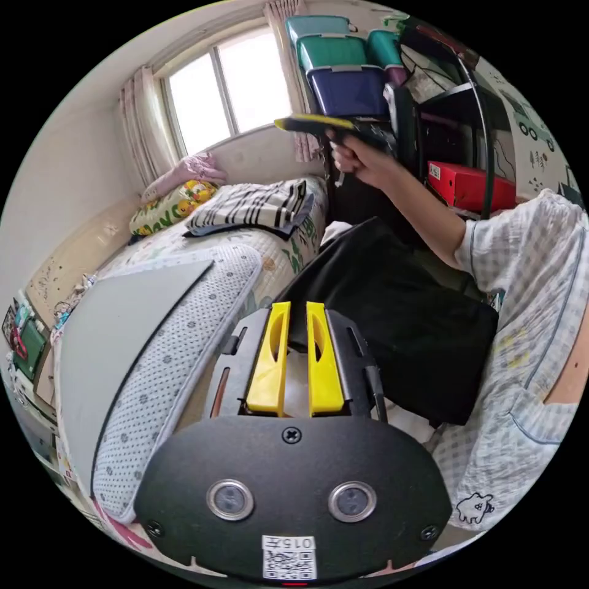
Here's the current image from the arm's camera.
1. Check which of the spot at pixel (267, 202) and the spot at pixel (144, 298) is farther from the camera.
the spot at pixel (267, 202)
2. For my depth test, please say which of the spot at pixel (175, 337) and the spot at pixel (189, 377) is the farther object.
the spot at pixel (175, 337)
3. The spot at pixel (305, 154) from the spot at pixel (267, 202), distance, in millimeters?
1576 mm
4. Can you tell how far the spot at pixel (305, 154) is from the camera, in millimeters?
1580 mm
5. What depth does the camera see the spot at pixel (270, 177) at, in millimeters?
2022 mm
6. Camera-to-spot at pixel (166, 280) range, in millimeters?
406 mm
